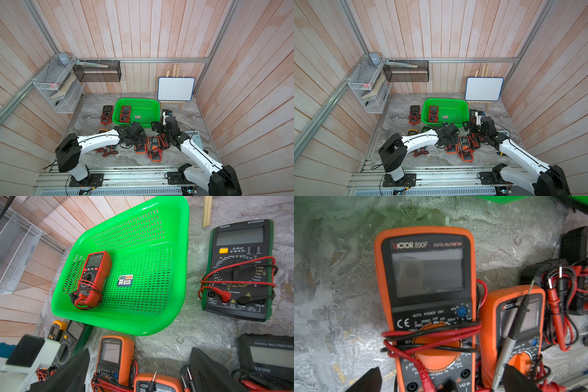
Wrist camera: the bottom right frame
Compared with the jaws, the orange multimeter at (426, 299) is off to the left.
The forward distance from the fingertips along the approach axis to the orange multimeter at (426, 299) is 3.2 centimeters.
